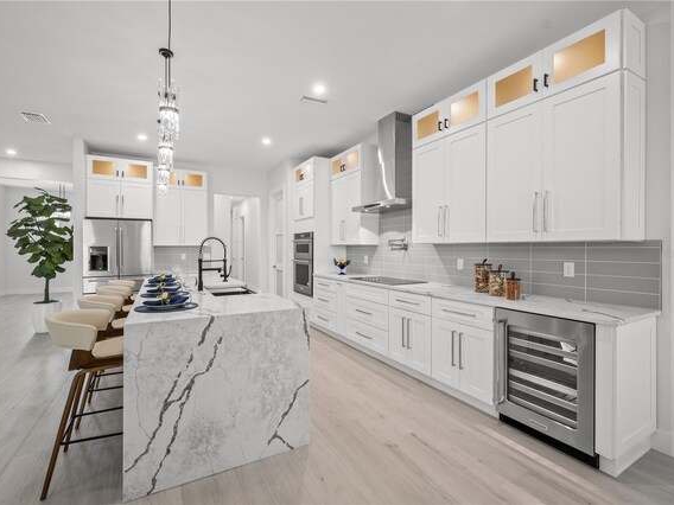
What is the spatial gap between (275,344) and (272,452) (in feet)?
2.14

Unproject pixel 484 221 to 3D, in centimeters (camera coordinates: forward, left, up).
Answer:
(297, -123, 26)

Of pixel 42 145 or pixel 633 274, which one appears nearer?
pixel 633 274

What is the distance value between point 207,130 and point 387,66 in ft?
9.02

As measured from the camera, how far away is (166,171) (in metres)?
3.06

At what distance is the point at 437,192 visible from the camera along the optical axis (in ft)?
11.3

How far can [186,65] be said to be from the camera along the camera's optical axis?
3.01 meters

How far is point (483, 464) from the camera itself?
2070 mm

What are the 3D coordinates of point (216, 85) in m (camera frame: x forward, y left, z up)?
(3.40, 1.19, 1.64)

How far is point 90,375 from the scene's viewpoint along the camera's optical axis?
2.35m

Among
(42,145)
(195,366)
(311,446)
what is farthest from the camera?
(42,145)

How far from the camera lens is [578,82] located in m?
2.32

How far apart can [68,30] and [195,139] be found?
2.54m

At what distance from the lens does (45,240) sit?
5.01 metres

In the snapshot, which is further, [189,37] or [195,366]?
[189,37]

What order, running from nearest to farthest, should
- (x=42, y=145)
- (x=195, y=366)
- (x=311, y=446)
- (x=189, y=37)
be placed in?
(x=195, y=366), (x=311, y=446), (x=189, y=37), (x=42, y=145)

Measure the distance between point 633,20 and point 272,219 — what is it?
230 inches

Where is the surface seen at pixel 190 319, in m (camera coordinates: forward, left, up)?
(1.84, 0.78, -0.36)

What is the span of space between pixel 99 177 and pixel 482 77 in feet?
17.8

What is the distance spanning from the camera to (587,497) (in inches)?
70.8

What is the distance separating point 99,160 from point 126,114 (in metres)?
1.69

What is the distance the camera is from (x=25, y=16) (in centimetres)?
238

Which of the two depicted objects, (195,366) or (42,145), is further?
(42,145)
